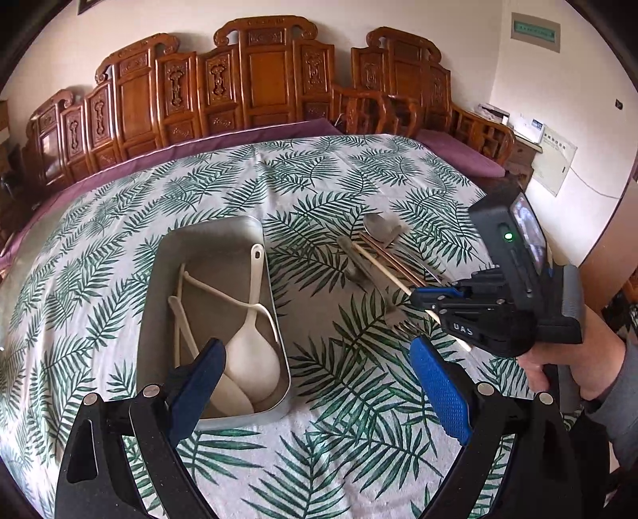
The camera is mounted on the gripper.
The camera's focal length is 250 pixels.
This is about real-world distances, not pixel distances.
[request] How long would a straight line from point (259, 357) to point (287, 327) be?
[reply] 5.3 cm
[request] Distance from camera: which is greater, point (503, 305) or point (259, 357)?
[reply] Point (259, 357)
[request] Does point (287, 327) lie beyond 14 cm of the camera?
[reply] Yes
